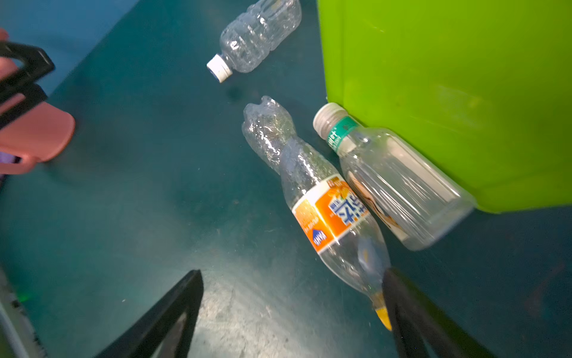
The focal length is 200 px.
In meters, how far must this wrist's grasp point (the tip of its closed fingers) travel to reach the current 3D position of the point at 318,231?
0.08

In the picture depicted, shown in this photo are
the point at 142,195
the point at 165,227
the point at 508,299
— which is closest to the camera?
the point at 508,299

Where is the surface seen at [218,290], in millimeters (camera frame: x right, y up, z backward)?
(-79, -134, -228)

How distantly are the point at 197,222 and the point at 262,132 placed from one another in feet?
0.47

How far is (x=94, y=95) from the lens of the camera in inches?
15.69

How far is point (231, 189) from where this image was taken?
0.27 m

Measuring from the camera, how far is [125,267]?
0.26 meters

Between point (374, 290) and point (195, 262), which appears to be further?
point (195, 262)

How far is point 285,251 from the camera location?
0.23 meters

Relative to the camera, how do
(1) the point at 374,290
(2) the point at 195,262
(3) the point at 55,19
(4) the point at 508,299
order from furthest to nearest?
(3) the point at 55,19, (2) the point at 195,262, (4) the point at 508,299, (1) the point at 374,290

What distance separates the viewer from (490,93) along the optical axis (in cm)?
11.2

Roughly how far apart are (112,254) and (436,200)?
15.01 inches

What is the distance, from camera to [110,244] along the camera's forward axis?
27.6 centimetres

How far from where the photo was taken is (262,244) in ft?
0.78

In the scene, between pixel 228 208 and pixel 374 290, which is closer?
pixel 374 290

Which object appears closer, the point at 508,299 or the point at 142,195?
the point at 508,299

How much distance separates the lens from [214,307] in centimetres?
22.3

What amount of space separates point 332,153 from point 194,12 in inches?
16.54

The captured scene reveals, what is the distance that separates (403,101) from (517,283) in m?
0.19

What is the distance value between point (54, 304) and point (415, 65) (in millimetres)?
469

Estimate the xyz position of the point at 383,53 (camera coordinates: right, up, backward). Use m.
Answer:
(0.068, 0.074, -0.143)

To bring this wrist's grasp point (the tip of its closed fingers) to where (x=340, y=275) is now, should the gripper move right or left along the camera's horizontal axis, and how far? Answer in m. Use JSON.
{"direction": "right", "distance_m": 0.045}

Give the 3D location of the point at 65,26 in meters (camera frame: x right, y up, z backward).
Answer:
(-0.463, 0.267, -0.416)

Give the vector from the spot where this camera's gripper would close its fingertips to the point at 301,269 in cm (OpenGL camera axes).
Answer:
(1.6, -5.6, -12.5)

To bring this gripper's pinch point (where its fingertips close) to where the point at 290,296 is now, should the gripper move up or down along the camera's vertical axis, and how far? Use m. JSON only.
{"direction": "down", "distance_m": 0.080}

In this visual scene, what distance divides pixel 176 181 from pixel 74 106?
0.31m

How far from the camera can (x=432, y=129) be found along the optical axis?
0.537 ft
